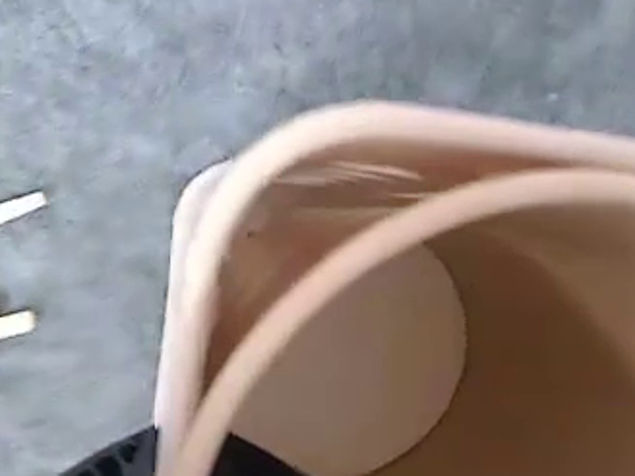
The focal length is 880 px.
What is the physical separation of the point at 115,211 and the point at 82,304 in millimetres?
27

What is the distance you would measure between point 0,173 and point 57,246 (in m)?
0.025

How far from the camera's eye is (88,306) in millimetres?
238

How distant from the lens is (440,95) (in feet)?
0.833

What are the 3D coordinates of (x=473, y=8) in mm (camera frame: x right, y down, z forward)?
(42, -63, 255)

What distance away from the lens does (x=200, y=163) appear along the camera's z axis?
242mm

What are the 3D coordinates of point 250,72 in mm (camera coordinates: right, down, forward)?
(-18, -45, 244)

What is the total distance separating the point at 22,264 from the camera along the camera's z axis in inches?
9.22

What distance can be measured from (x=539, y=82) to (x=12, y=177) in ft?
0.486

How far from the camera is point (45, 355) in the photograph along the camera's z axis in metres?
0.236

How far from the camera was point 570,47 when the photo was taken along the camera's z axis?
10.24 inches

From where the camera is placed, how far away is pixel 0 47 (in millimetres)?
231

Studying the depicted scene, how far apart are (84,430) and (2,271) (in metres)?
0.050

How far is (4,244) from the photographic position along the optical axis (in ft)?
0.765

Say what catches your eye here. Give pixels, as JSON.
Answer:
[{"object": "tan paper cup", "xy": [543, 432]}]
